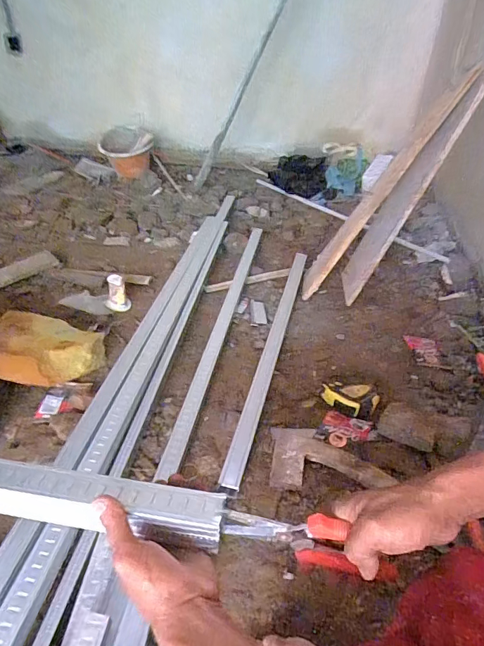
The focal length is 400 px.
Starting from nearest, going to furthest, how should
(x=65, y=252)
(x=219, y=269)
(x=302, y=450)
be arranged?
(x=302, y=450)
(x=219, y=269)
(x=65, y=252)

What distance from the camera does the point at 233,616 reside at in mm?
538

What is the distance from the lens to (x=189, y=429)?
0.779 meters

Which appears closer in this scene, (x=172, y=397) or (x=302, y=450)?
(x=302, y=450)

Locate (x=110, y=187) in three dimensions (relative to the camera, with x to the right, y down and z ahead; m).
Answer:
(-0.539, -0.556, 1.634)

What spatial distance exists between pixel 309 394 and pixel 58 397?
1.761ft

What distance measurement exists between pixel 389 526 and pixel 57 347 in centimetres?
72.6

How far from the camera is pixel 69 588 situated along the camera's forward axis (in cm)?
50.0

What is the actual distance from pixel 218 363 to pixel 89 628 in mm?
556

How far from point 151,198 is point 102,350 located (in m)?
0.931

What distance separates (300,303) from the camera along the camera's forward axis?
1132 millimetres

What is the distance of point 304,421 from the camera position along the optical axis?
0.805 m

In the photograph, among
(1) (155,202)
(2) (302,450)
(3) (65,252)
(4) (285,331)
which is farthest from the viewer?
(1) (155,202)

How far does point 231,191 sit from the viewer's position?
1689 millimetres

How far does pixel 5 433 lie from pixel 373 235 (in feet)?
3.389

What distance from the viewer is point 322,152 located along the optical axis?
1886 mm

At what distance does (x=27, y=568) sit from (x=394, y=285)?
1135mm

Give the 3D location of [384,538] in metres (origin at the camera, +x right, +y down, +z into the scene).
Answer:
(0.108, 0.163, 0.301)

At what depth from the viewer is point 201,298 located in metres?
1.123

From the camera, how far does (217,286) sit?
118.8cm

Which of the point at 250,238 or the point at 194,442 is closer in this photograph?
the point at 194,442

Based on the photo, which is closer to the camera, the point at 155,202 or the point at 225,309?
the point at 225,309

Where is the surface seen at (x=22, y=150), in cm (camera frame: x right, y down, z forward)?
(-106.9, -84.2, 194.0)
